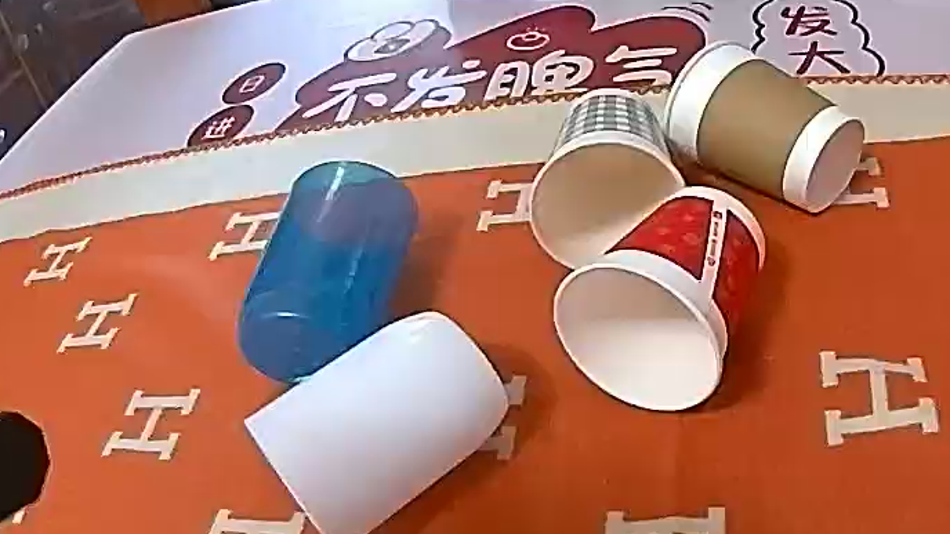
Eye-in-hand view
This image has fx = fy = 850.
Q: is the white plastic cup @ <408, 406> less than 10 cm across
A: yes
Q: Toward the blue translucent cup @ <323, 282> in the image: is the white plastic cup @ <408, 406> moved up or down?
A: up
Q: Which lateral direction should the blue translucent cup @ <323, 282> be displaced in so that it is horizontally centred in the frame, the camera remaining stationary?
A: right
